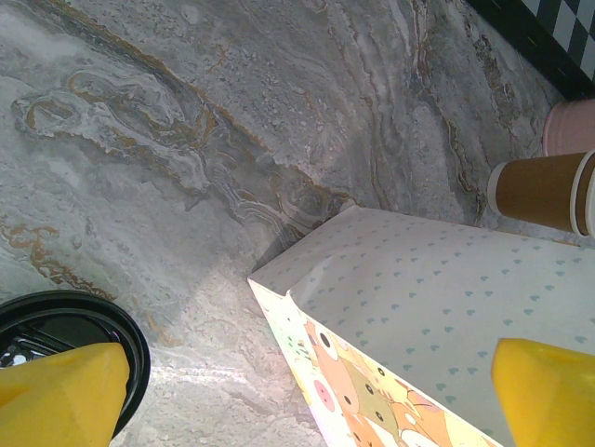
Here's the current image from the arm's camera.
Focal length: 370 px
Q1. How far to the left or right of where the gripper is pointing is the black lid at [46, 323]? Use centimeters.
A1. Left by 13.3 centimeters

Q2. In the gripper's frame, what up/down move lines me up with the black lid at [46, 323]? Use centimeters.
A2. Down by 5.5 centimeters

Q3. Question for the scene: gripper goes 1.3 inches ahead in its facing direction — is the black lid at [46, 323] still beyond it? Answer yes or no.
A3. Yes

